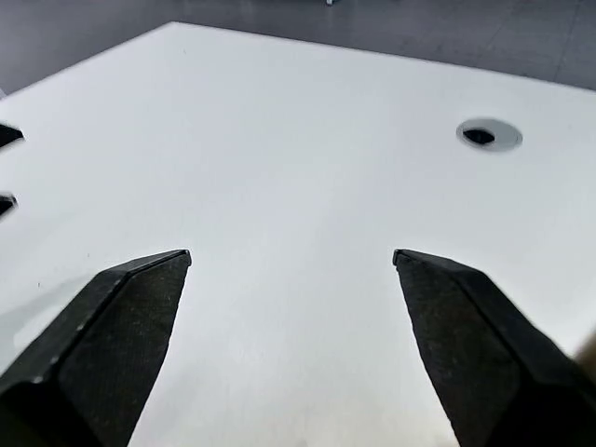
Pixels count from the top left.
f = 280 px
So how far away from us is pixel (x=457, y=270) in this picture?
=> ~7.4 centimeters
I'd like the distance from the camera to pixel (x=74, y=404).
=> ~7.0 centimeters
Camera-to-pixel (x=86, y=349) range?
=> ~6.4 centimeters
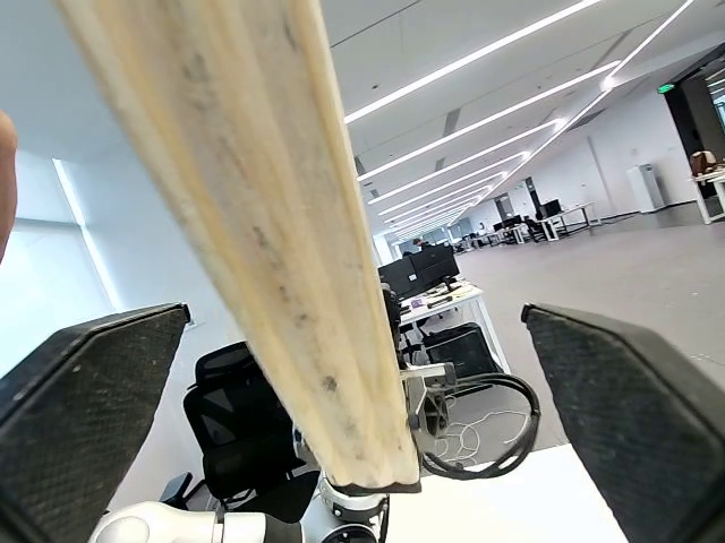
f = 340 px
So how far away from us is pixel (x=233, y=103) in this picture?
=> ~8.2 centimeters
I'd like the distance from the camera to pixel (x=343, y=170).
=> ~9.8 centimeters
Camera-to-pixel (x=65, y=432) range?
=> ~6.3 centimeters
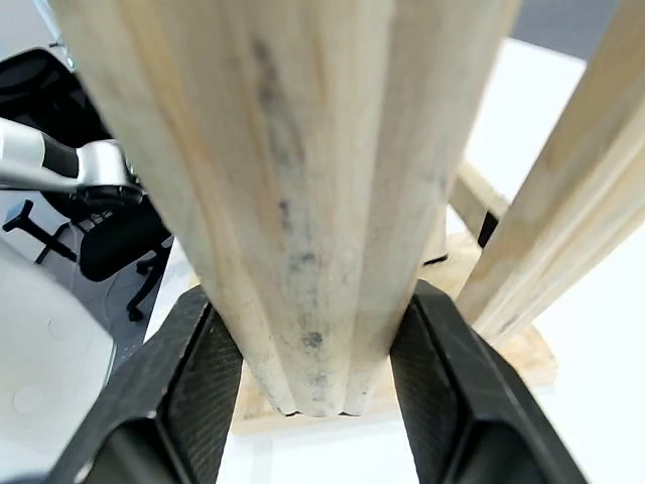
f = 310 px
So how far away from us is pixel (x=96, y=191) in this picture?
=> ~41.6 centimeters
